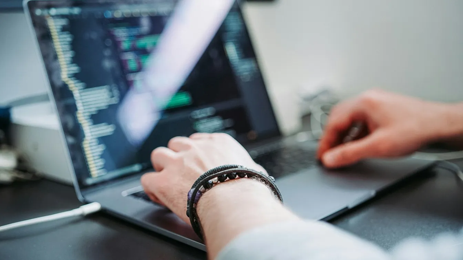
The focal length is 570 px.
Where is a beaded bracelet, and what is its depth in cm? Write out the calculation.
Location: (219, 178)
Edge pixels: (186, 202), (261, 172)
Size in the image = sqrt((261 - 186)**2 + (202 - 172)**2) = 81 px
Real size ~ 6.3 cm
Depth = focal length * real size / size in the image = 570 * 6.3 / 81 = 44.3 cm
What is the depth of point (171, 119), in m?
0.643
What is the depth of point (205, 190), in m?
0.438
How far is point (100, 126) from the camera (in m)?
0.580
